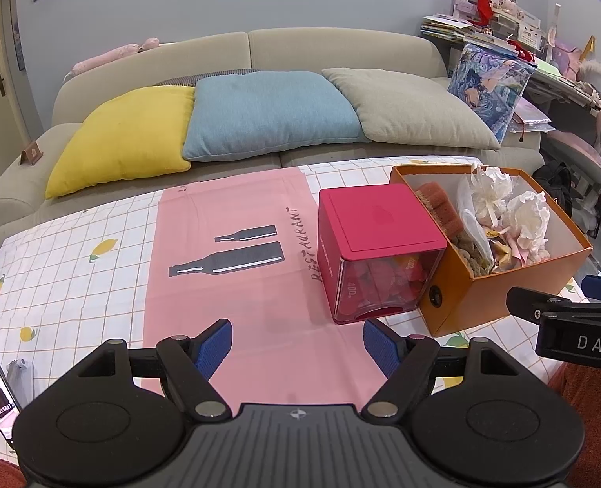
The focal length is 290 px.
Query: Identify the one closer to the camera: the point at x=131, y=385 or the point at x=325, y=246.
Result: point at x=131, y=385
Query: What is the distance between the point at x=258, y=358 and the point at x=131, y=385, measured point to point in cm? Leave out the unit.
Result: 27.8
Query: Compute the depth of the point at x=529, y=305 in camera coordinates. (in cm) Leave out the unit.
Result: 13.3
Query: Now determine: the point at x=350, y=368 or the point at x=200, y=115, which is farther from the camera?
Result: point at x=200, y=115
Query: Let me know the depth of the point at x=440, y=114. (in cm) Leave out the unit.
Result: 65.6
Query: Work out how far the point at x=258, y=358 is from the camera's viewpoint. (in cm) Leave out the unit.
Result: 32.1
